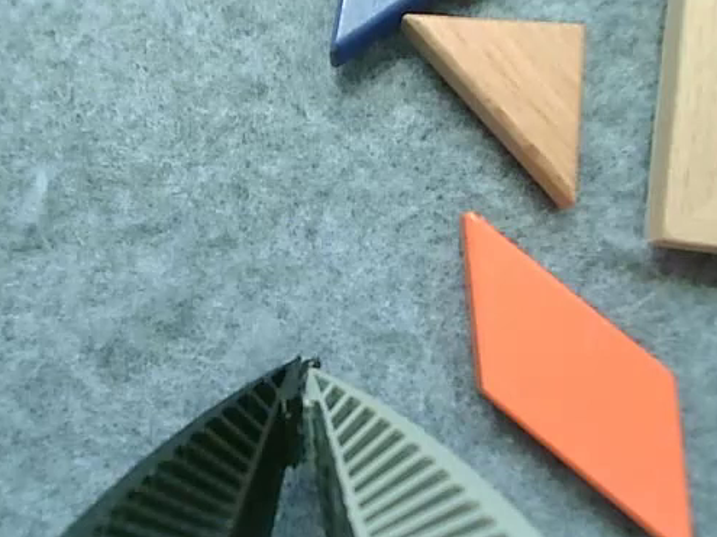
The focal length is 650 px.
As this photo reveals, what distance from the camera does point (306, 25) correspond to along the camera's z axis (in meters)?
0.137

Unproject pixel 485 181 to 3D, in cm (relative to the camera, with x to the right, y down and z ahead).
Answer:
(2.6, -1.8, 13.4)

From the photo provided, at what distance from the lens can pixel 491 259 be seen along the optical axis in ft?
0.405

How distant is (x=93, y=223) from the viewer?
13.4 cm

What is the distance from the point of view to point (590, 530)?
0.420 ft

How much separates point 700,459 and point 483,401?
43 millimetres

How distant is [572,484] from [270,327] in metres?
0.067

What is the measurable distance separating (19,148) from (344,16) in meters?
0.072

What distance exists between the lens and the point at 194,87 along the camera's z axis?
0.136 meters

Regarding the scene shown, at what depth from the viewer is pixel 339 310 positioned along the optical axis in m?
0.132

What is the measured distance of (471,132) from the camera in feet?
0.442

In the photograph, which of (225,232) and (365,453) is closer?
(365,453)

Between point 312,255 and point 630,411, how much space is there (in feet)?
0.219

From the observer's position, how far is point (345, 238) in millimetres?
133

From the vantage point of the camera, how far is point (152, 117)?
13.5 centimetres

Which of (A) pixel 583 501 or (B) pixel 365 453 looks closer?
(B) pixel 365 453

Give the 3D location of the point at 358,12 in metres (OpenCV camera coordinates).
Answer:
(0.000, -0.049, 0.126)

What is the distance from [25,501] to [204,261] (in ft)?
0.200

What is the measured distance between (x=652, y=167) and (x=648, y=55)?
0.076ft

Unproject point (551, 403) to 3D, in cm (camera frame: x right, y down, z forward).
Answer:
(3.5, 2.5, 12.1)
